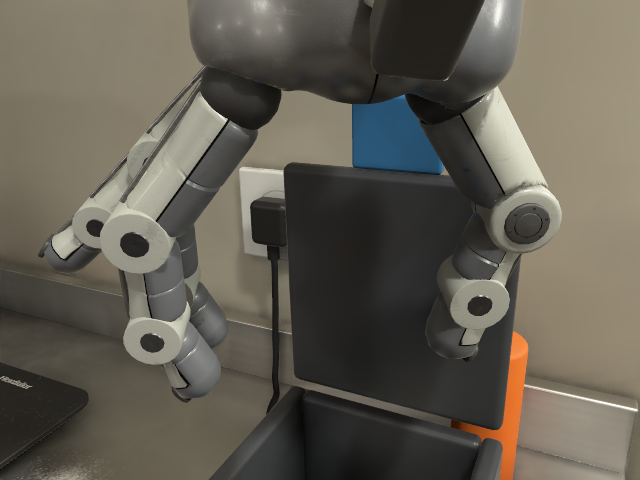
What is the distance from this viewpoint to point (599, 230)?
0.404 m

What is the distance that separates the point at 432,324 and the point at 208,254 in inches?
13.87

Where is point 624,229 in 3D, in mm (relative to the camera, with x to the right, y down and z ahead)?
(213, -7, 397)

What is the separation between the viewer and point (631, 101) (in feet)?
1.217

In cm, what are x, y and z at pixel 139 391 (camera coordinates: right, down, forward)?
(-17.5, 14.7, 55.1)

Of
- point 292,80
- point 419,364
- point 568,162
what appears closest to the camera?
point 292,80

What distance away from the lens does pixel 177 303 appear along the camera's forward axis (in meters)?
0.208

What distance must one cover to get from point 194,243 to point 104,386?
38.9 centimetres

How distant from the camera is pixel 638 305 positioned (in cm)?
40.8

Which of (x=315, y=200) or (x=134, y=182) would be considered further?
(x=315, y=200)

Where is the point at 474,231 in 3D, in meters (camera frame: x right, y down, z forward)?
(0.064, -0.004, 0.235)

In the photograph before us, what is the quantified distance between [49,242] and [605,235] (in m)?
0.357

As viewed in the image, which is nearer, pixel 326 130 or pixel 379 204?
pixel 379 204

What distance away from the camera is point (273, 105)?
0.175 meters

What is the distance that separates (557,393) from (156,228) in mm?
368

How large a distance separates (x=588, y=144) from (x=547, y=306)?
0.415ft

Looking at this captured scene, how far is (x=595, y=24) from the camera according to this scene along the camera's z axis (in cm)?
36.6

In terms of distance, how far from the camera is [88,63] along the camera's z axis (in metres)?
0.558

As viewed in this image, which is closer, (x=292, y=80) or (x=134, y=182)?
(x=292, y=80)

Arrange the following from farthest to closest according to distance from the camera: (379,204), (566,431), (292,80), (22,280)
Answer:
(22,280)
(566,431)
(379,204)
(292,80)

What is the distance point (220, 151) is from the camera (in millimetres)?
176

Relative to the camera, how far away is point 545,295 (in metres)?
0.435

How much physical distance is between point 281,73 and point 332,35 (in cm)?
1.9
